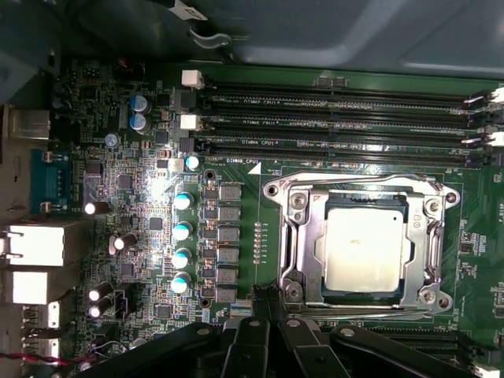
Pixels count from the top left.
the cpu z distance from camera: 15.7 centimeters
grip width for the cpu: 4.0 centimeters
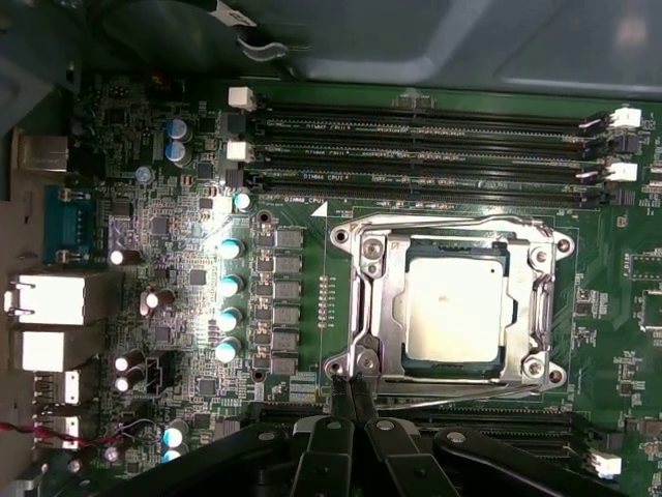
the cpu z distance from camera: 16.7 centimeters
